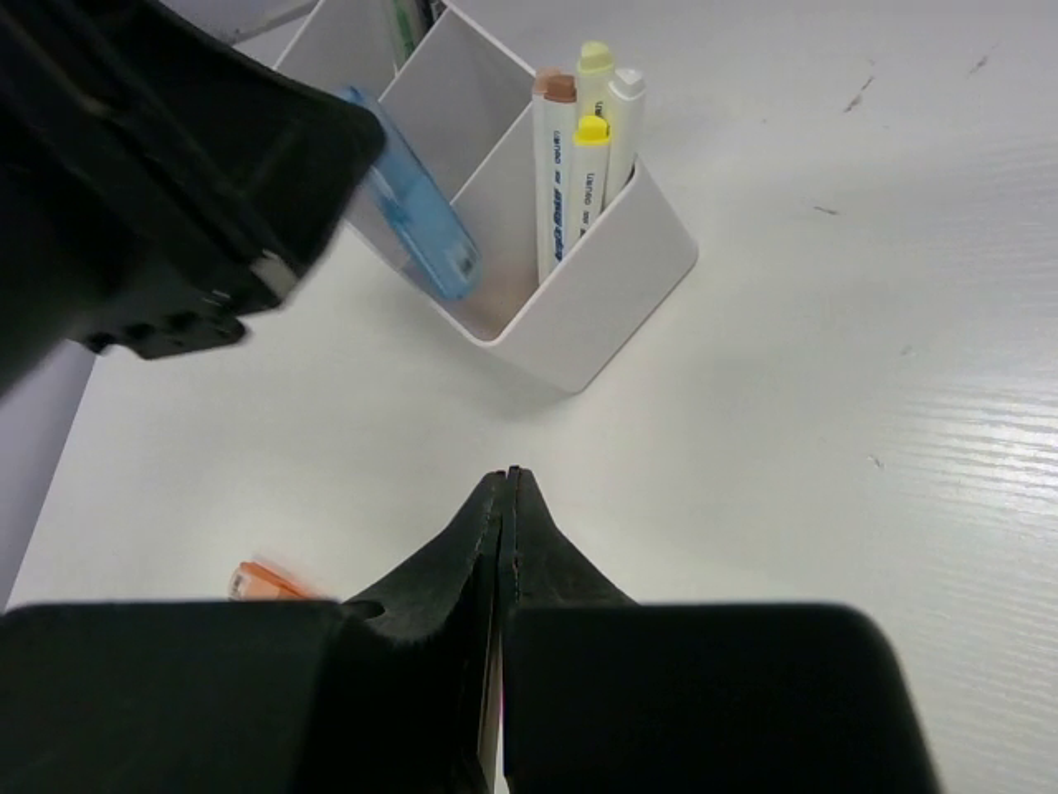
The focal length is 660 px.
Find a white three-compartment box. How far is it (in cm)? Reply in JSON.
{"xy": [457, 100], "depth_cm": 28.2}
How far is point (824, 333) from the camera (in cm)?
25.4
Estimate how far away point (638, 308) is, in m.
0.286
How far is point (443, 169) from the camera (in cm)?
30.0
